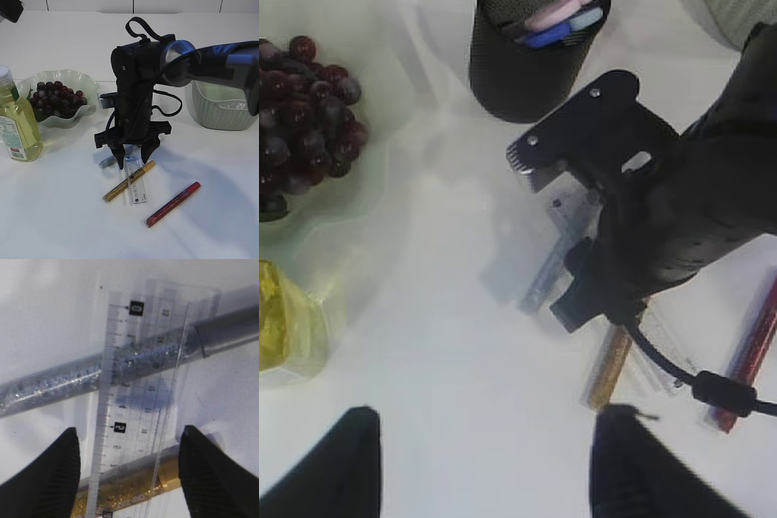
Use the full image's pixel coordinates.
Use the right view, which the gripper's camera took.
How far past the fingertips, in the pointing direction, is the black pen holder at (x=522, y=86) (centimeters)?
35.4 centimeters
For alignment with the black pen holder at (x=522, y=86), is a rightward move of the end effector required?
yes
